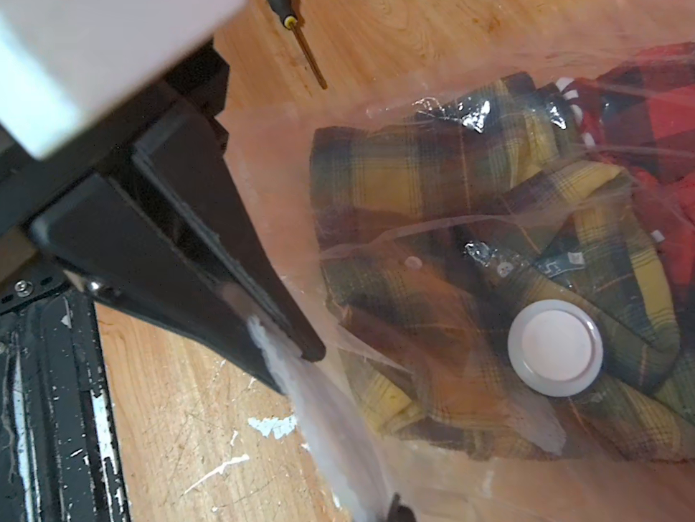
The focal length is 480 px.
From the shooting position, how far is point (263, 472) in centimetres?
35.6

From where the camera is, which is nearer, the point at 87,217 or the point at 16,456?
the point at 87,217

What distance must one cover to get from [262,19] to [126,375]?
0.403 m

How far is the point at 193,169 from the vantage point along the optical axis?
0.430 feet

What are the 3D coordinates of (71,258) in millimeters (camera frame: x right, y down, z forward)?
(-65, 0, 120)

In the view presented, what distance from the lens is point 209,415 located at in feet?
1.257

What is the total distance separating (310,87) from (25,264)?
436mm

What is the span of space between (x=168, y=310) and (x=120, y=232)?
23 mm

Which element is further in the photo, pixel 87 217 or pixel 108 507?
pixel 108 507

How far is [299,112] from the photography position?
501 millimetres

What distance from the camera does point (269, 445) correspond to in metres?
0.364

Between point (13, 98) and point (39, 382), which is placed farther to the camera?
point (39, 382)

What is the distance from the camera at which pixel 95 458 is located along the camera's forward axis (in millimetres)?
385

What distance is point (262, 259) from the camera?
14.8 centimetres

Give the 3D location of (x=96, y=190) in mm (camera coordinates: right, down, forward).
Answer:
(-59, -15, 119)

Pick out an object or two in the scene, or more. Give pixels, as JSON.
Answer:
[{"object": "white valve cap", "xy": [554, 350]}, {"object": "yellow plaid shirt", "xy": [456, 200]}]

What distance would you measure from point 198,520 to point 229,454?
44 millimetres

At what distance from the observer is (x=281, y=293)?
0.155 m
